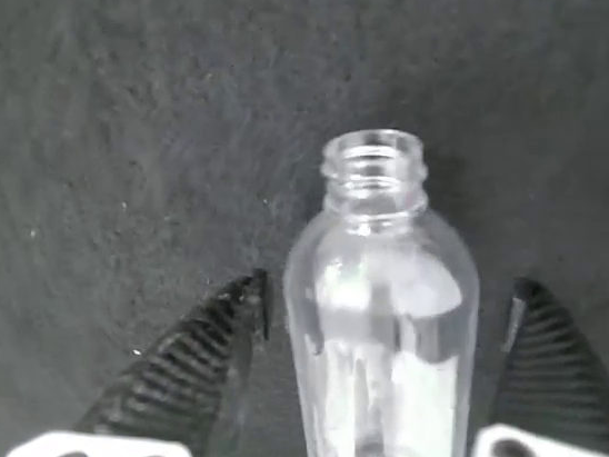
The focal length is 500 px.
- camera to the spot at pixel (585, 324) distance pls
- ~0.137 meters.
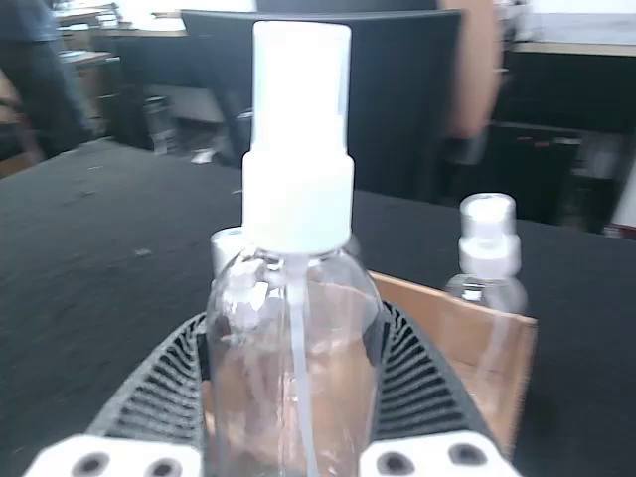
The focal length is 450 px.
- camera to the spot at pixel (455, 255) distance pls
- ~0.397 meters.
